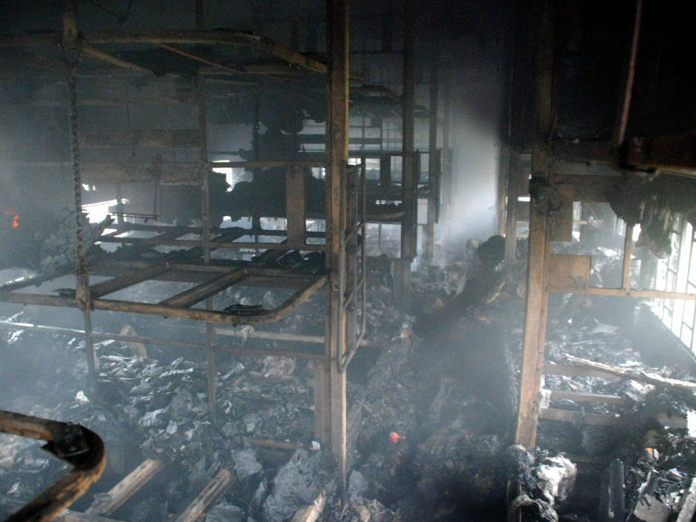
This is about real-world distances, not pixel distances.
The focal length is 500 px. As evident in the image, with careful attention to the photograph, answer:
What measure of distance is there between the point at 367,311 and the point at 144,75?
5.04m

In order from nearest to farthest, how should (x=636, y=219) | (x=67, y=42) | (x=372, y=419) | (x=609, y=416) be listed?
(x=67, y=42)
(x=636, y=219)
(x=609, y=416)
(x=372, y=419)

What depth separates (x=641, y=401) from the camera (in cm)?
538

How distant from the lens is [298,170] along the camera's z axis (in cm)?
500

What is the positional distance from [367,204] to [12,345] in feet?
20.3

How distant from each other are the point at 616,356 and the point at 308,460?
237 inches

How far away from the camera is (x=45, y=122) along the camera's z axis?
7.64 metres

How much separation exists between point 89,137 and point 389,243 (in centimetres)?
1280

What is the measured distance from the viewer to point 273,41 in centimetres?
350

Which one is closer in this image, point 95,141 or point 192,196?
point 95,141

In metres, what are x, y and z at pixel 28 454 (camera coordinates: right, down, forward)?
(-3.78, 2.29, 5.96)

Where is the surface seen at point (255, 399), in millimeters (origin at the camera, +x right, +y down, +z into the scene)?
(-1173, 1752, 6345)

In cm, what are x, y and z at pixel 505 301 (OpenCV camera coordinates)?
(276, 71, 872)

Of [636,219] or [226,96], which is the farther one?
[226,96]

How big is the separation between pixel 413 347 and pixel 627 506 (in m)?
4.05

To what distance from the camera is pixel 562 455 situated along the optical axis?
17.2 ft

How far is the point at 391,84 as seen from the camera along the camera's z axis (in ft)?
35.8

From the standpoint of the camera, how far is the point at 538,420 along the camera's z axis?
19.3ft

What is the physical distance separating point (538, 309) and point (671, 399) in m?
1.76

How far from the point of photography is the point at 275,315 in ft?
11.6

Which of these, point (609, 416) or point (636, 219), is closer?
point (636, 219)

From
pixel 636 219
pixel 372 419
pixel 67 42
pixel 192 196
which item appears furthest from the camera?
pixel 192 196

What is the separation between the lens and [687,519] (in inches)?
169
